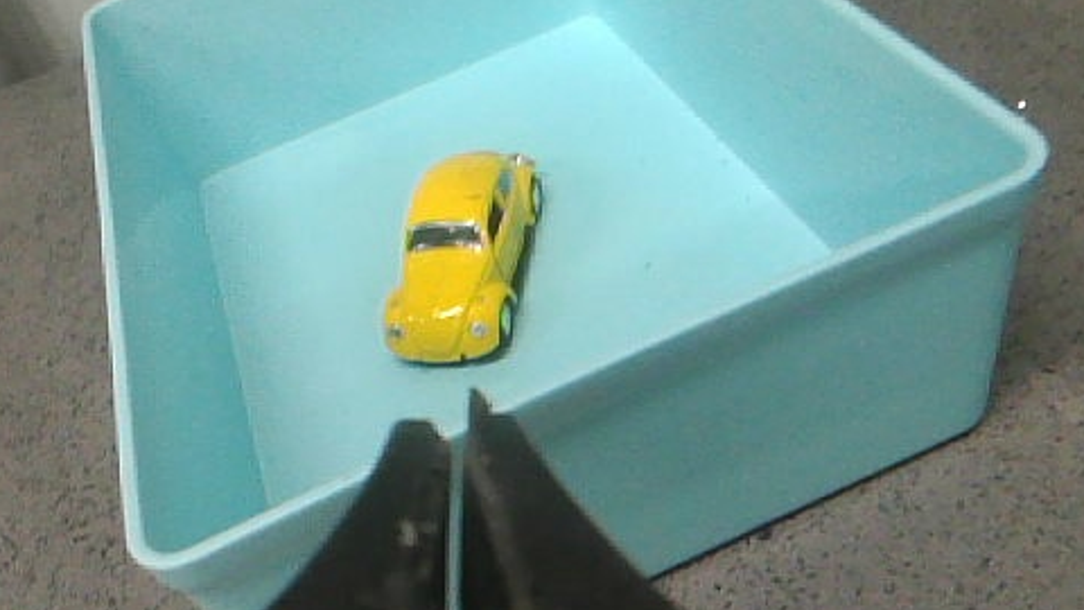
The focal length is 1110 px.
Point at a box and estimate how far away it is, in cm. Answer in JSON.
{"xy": [764, 301], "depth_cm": 25.9}
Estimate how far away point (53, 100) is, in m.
0.660
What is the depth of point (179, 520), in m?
0.285
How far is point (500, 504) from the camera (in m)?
0.091
